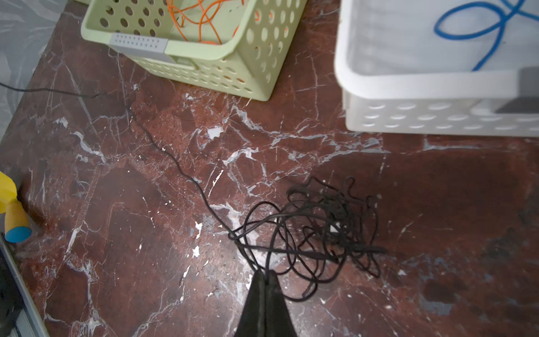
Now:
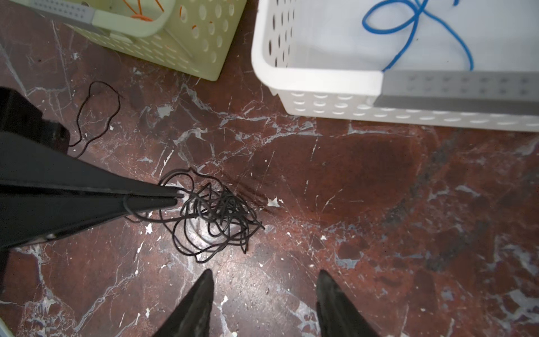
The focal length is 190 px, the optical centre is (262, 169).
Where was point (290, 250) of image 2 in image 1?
[359, 286]
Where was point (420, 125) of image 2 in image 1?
[523, 137]
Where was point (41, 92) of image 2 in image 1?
[104, 119]
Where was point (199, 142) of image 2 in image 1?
[250, 162]
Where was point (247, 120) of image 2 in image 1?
[301, 138]
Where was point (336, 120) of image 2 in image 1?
[408, 135]
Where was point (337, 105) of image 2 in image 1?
[420, 117]
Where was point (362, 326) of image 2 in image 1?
on the gripper
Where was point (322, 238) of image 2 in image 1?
[401, 272]
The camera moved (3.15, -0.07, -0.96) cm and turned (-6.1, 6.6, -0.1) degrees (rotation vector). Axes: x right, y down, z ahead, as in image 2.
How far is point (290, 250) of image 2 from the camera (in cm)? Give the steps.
Same point in image 1: (359, 286)
Lens distortion: small, but non-square pixels can throw off triangulation
Estimated depth ~ 17.1 cm
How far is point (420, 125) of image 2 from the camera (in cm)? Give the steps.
Same point in image 1: (523, 137)
Lens distortion: small
With the camera's turn undone = (523, 137) rotated by (6.1, -6.6, 0.1) degrees = (473, 122)
Disparity in x = 473 - 420 = 53 px
Pixels from centre = 473 - 262 = 211 px
Depth = (focal length * move right - pixels from centre * move ahead) / disparity = (190 * 3.15 - 211 * (-0.96)) / 53 = (598.5 - (-202.56)) / 53 = 801.06 / 53 = 15.1 cm
